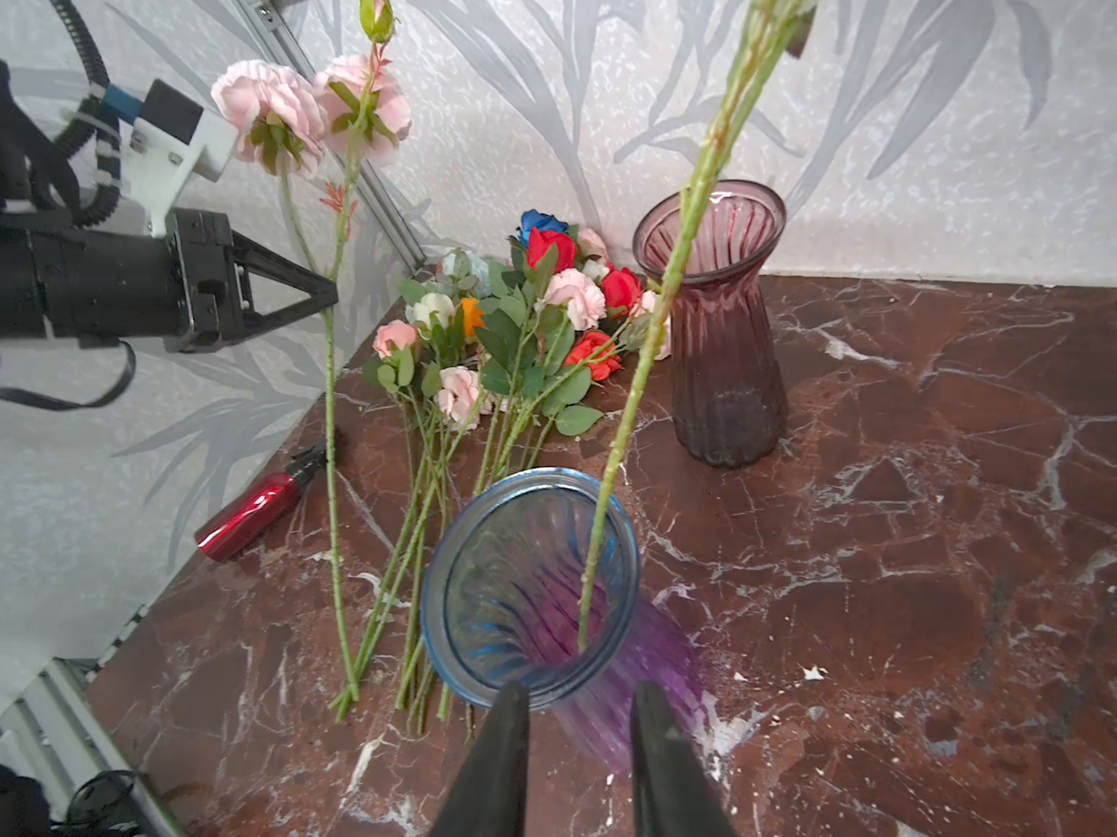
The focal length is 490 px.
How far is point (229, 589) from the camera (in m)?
0.574
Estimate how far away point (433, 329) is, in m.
0.629
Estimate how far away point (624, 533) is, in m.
0.215
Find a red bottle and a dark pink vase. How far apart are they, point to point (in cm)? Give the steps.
Red bottle: at (274, 494), depth ≈ 59.5 cm
Dark pink vase: at (729, 385), depth ≈ 38.3 cm
Difference across the image ≈ 49.5 cm
Depth difference = 59.5 − 38.3 = 21.2 cm
Total distance = √(difference across the image² + depth difference²) = √(49.5² + 21.2²) = 53.8 cm
